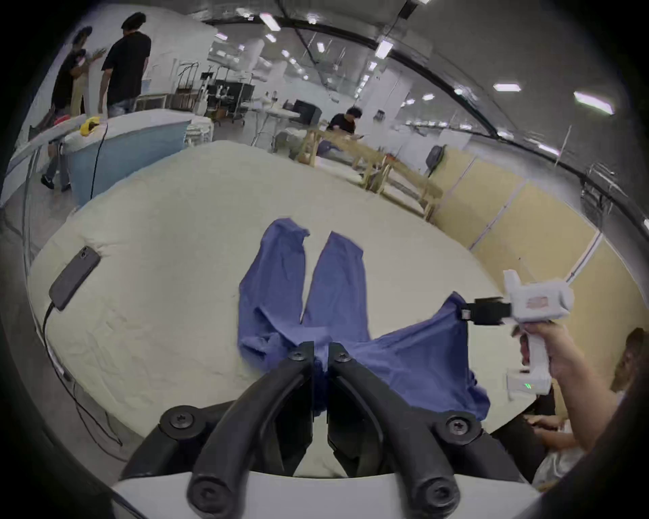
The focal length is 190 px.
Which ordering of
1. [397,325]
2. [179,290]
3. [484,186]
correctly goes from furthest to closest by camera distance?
[484,186] > [397,325] > [179,290]

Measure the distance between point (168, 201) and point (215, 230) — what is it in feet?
0.617

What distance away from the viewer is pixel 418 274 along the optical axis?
23.54 inches

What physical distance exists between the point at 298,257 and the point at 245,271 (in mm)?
121

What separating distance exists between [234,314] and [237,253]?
0.457 ft

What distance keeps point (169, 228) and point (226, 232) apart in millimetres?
141

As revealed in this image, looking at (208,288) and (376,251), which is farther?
(376,251)

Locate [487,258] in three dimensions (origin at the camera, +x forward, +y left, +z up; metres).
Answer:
(1.418, -1.560, 0.019)

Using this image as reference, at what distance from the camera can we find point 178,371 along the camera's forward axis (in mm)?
183

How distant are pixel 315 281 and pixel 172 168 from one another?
0.647 metres

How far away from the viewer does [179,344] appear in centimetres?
21.0

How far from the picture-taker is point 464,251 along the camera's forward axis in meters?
1.134

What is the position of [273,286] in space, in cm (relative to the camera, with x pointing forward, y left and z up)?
(34.1, 9.2, -4.6)

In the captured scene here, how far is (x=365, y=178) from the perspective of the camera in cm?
148.1

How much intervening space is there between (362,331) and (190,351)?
29.7cm

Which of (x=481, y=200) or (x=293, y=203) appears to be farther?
(x=481, y=200)

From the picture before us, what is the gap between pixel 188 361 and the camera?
20.0 cm

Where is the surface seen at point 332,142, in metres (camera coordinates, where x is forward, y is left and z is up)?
(1.059, -0.049, 0.743)

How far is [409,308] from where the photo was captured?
45.8 centimetres

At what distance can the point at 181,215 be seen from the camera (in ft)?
1.227

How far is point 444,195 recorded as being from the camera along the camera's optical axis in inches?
92.01

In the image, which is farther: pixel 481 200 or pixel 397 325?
pixel 481 200

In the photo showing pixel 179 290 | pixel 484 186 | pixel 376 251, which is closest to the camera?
pixel 179 290
